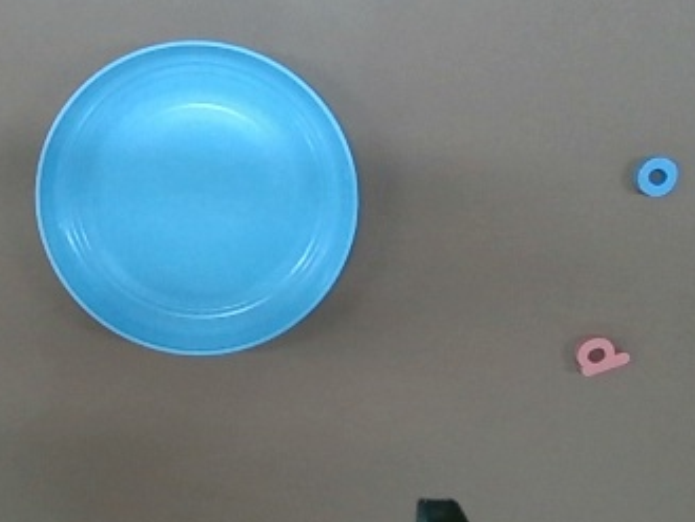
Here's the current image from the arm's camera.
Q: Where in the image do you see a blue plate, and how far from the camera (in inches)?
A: column 195, row 195, 20.1 inches
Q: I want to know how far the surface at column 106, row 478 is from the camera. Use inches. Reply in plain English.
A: From the look of it, the surface at column 106, row 478 is 22.4 inches from the camera.
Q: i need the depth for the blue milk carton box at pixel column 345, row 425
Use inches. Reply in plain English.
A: This image doesn't seem to have a blue milk carton box in it.
